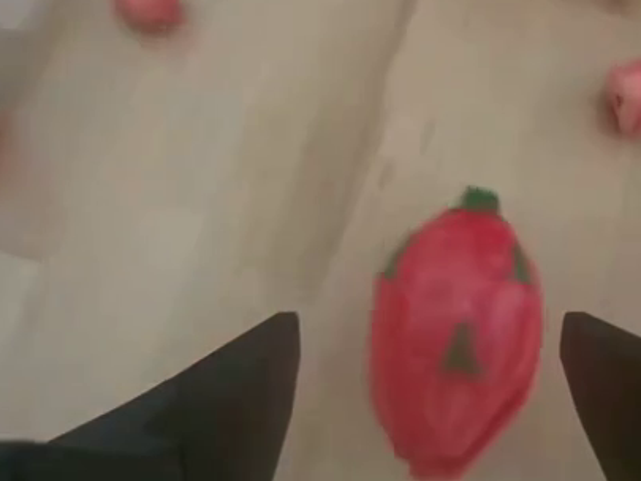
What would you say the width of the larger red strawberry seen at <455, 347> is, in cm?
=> 4.3 cm
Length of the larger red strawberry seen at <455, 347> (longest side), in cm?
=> 7.0 cm
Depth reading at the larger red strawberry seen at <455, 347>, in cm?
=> 12.1 cm
